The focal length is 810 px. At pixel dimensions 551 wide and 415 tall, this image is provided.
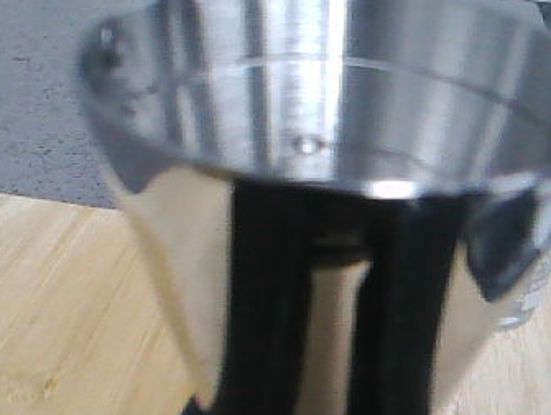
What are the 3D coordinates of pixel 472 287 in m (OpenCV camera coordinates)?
(0.016, 0.006, 0.064)

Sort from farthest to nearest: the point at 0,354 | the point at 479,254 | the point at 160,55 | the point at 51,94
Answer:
the point at 51,94, the point at 0,354, the point at 160,55, the point at 479,254

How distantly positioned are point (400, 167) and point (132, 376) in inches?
6.75

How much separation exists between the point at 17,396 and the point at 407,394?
199 mm

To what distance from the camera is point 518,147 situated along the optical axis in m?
0.095

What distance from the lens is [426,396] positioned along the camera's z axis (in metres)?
0.074

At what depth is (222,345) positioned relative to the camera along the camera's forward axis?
0.069m

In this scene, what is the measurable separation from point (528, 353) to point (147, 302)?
0.133m

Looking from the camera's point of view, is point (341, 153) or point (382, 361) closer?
point (382, 361)

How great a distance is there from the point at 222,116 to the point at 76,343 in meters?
0.184

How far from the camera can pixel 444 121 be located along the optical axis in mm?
103

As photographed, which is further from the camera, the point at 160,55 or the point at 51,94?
the point at 51,94

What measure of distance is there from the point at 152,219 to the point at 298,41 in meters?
0.044

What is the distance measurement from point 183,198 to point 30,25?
0.552 meters

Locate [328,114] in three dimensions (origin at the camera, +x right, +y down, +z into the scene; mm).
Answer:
(7, -12, 106)

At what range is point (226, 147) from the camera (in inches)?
3.99

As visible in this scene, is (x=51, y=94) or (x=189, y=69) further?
(x=51, y=94)

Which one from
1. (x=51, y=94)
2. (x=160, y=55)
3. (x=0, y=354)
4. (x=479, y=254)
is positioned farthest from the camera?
(x=51, y=94)

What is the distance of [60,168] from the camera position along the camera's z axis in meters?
0.403

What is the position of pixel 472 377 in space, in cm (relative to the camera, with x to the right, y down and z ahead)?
(6.4, 5.5, 26.3)

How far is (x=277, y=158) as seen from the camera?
10.6 centimetres

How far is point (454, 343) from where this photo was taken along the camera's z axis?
6.9cm

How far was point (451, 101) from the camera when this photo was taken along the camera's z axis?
0.335 ft
